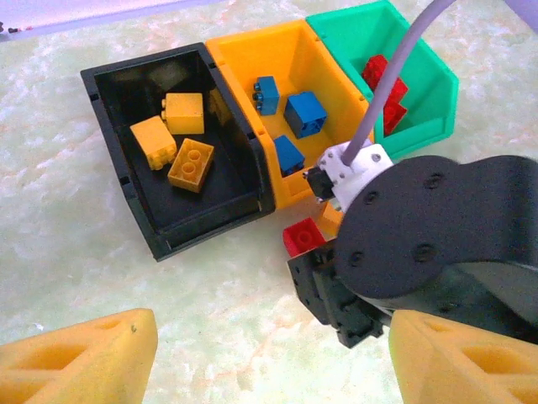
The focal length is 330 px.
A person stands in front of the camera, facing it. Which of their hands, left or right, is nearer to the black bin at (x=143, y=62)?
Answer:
right
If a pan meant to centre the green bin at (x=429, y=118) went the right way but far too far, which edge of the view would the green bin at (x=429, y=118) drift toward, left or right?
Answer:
left
